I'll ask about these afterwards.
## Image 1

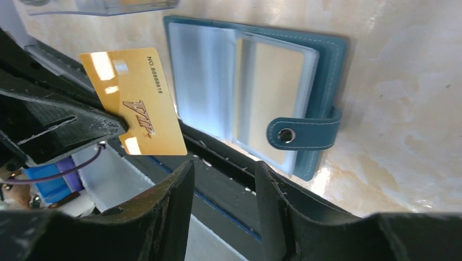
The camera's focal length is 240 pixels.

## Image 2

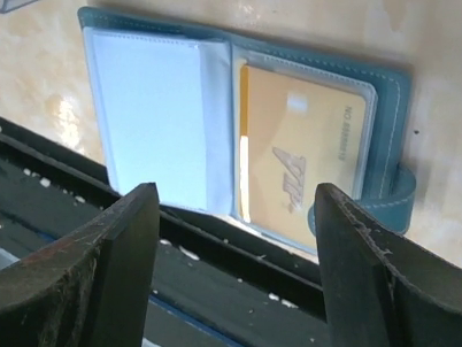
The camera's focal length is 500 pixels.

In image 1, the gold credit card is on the left.
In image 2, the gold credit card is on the right.
